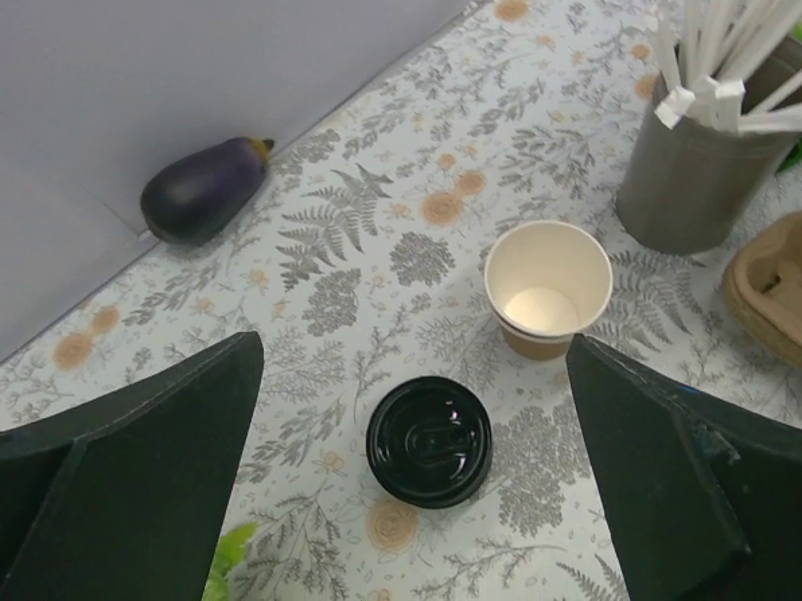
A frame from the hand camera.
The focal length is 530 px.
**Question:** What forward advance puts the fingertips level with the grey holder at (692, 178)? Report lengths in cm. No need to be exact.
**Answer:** 22 centimeters

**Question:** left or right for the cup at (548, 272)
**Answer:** right

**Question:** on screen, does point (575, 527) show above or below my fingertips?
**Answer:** below

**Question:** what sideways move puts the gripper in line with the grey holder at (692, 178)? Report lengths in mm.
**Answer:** right 195 millimeters

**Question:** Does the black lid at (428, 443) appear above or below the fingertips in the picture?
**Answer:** below

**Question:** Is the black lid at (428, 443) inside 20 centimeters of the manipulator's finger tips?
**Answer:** no

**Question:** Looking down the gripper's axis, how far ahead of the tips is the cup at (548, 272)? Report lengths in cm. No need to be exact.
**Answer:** 20 centimeters

